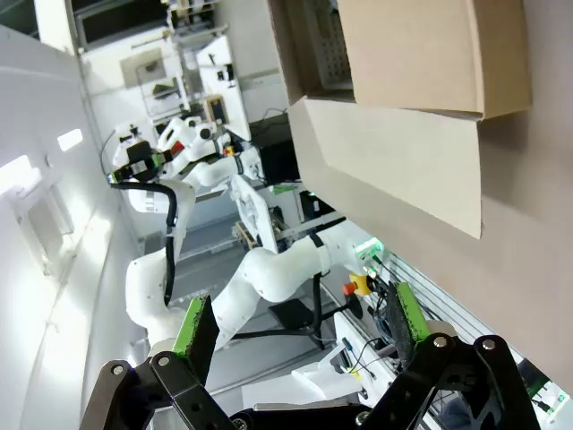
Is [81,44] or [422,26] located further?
[81,44]

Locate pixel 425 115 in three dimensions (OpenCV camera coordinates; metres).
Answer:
(0.132, -0.101, 0.279)

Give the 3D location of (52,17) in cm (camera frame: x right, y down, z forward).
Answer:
(-383.2, -332.9, 352.5)

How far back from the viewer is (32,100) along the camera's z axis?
2535 millimetres

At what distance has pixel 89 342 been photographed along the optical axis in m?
2.340

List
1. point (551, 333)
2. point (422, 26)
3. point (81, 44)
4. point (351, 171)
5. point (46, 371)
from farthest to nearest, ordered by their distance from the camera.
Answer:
point (81, 44)
point (46, 371)
point (351, 171)
point (551, 333)
point (422, 26)

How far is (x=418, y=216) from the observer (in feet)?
1.692

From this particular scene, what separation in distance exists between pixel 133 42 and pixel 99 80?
85.6cm

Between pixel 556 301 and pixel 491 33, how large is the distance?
12.00 inches

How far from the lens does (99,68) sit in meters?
4.380

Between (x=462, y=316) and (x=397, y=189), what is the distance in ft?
1.575

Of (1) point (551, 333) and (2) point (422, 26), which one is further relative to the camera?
(1) point (551, 333)

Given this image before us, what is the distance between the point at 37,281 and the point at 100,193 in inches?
95.59

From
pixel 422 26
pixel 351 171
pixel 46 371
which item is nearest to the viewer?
pixel 422 26

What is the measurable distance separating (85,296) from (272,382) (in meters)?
2.215

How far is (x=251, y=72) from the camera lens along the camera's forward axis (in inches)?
152.55

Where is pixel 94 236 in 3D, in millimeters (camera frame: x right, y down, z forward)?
(-2239, 170, 3331)

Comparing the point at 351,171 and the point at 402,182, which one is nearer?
the point at 402,182

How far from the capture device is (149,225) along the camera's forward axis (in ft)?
17.098

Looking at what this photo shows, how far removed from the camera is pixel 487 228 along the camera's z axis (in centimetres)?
37.4

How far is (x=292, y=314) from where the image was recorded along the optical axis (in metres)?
2.916

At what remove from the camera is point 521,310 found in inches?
13.56

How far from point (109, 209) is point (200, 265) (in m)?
1.834
